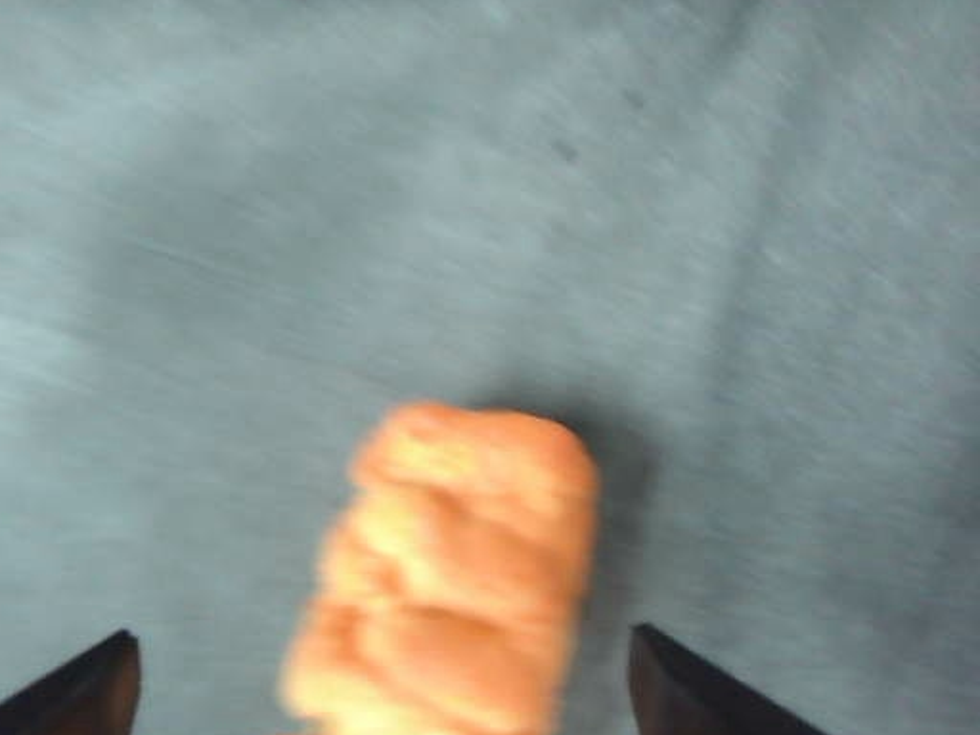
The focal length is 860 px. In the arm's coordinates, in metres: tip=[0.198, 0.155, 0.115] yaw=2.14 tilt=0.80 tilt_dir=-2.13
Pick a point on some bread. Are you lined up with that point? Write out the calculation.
Bread: pixel (435, 651)
Going straight down, the gripper lands at: (489, 681)
Gap right in the image ≈ -0.010 m
Gap up in the image ≈ 0.005 m
Image right, in the arm's axes = (cos(yaw), sin(yaw)) = (cos(2.14), sin(2.14)) = (-0.539, 0.842)
Image up, in the arm's axes = (-sin(yaw), cos(yaw)) = (-0.842, -0.539)
Move = gap right × image right + gap up × image up = -0.010 × (-0.539, 0.842) + 0.005 × (-0.842, -0.539) = (0.001, -0.011) m
New position = tip + move = (0.198, 0.155) + (0.001, -0.011) = (0.199, 0.144) m
Length of the move = √(0.001² + (-0.011)²) = 0.011 m
Lined up (within 0.02 m)? 0.011 < 0.02, so yes
